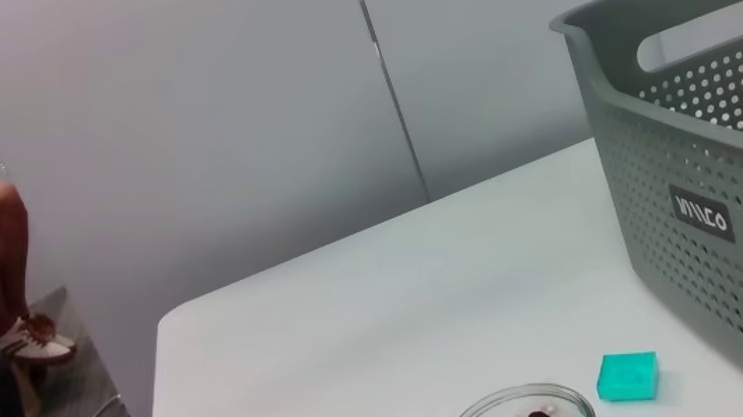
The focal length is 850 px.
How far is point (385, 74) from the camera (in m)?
0.930
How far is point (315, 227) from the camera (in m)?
0.968
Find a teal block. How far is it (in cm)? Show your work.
Location: (630, 377)
Endpoints: (600, 378), (658, 375)
Apparent size = sqrt((658 - 600)^2 + (378 - 375)^2) = 58 px
Physical size ≈ 3.5 cm
Distance from the camera = focal length * physical size / apparent size = 850 * 3.5 / 58 = 51.3 cm
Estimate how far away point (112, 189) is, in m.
0.913
